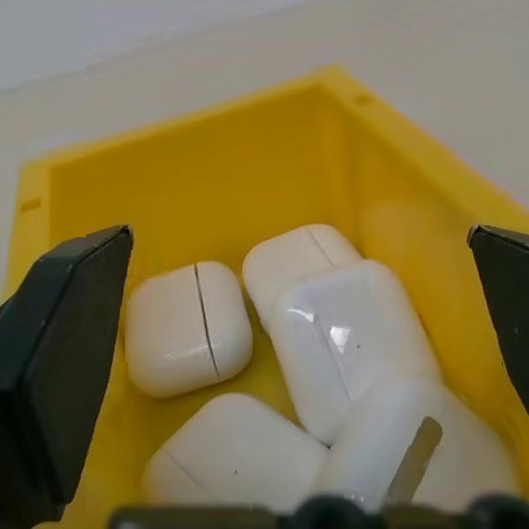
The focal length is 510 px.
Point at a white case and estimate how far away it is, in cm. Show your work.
Location: (236, 454)
Opposite edges: (162, 446), (324, 457)
Size in the image = √((324 - 162)² + (457 - 446)²) = 162 px
True size ≈ 4.4 cm
Depth = focal length · true size / size in the image = 510 · 4.4 / 162 = 13.9 cm
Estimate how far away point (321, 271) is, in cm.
16.5
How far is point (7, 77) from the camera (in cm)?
42.8
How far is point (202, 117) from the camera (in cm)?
15.9
